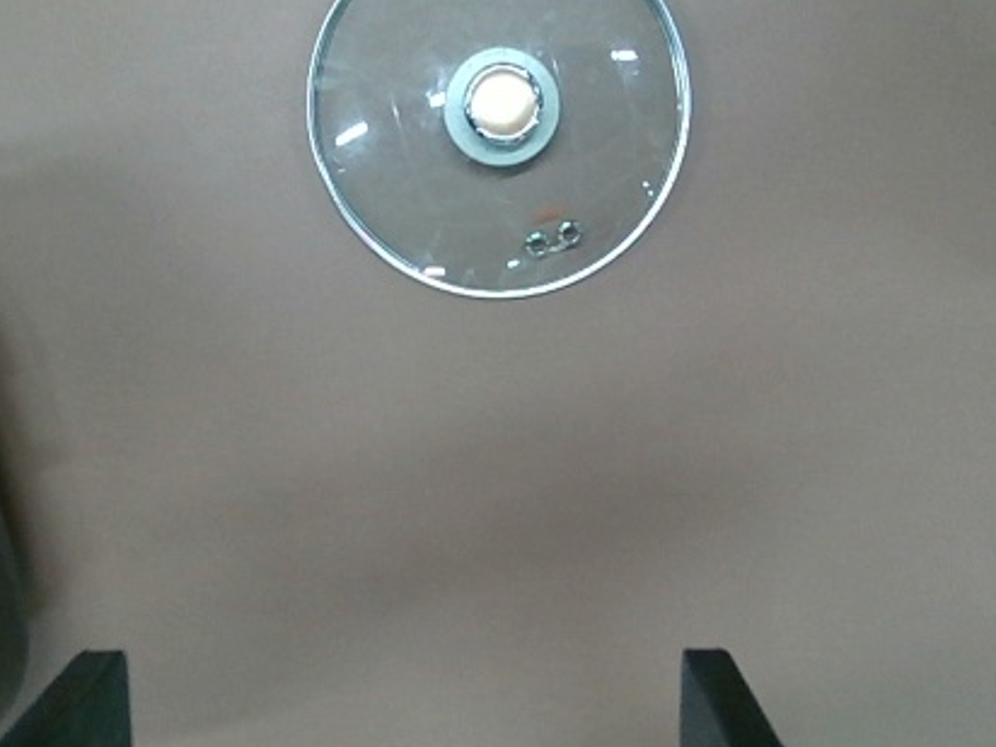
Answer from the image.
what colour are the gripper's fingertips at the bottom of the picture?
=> very dark, nearly black
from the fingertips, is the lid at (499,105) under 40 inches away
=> yes
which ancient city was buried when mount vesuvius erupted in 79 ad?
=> pompeii was buried by the eruption, along with nearby towns like herculaneum.
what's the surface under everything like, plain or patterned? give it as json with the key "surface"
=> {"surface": "plain"}
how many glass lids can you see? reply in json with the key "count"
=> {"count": 1}
